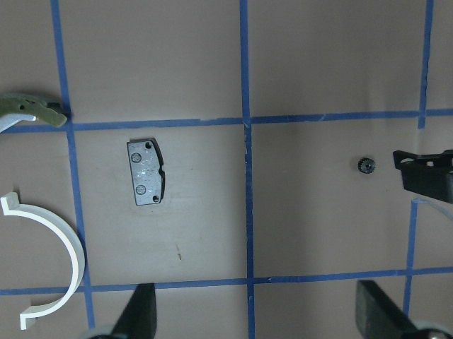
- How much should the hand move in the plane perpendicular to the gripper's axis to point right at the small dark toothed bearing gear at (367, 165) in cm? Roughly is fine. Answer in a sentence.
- That's 18 centimetres to the right and 3 centimetres up.
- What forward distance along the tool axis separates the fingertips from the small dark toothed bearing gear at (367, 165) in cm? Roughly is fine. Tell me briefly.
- Around 31 centimetres forward.
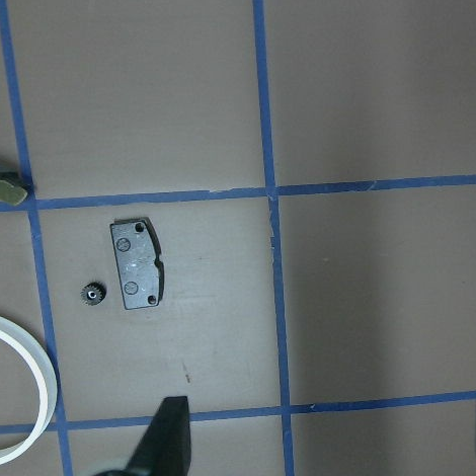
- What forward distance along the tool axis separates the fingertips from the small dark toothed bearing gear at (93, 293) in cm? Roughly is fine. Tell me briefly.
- Around 31 centimetres forward.
